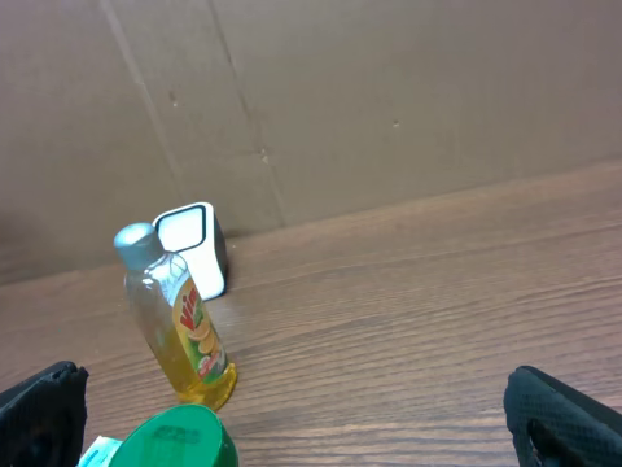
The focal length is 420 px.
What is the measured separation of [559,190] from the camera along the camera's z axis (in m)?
0.53

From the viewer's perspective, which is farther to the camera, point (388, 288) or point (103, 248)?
point (103, 248)

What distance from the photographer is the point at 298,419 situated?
32.1cm

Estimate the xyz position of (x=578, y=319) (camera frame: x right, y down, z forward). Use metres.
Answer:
(0.212, 0.068, 0.333)

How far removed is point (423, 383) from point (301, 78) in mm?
410

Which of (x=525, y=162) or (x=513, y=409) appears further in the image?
(x=525, y=162)

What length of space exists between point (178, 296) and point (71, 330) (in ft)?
1.08

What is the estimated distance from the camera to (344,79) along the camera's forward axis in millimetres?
551

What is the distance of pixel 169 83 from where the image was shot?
0.58 metres

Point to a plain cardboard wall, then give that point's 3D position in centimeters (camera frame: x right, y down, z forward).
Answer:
(415, 90), at (13.6, -18.7, 54.7)

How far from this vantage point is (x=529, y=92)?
1.754ft

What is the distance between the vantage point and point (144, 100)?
1.949 feet

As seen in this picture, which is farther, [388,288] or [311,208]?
[311,208]

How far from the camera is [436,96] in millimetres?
549

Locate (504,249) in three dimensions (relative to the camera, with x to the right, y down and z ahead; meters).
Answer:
(0.205, 0.017, 0.445)

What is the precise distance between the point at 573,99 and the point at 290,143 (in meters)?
0.37

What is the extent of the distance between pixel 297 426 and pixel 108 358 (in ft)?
0.86

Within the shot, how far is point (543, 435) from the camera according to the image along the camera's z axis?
8.2cm
